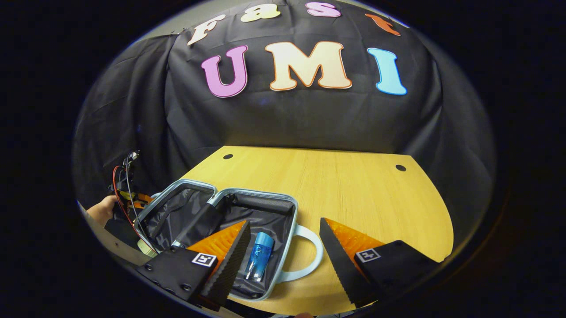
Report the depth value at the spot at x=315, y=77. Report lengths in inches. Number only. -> 19.7
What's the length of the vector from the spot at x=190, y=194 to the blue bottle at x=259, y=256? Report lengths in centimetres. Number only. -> 31.5
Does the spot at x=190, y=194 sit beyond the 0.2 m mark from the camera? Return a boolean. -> True
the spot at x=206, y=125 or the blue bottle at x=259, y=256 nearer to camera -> blue bottle at x=259, y=256
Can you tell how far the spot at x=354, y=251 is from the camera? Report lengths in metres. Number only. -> 0.075
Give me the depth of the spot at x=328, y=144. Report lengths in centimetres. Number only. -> 68.4
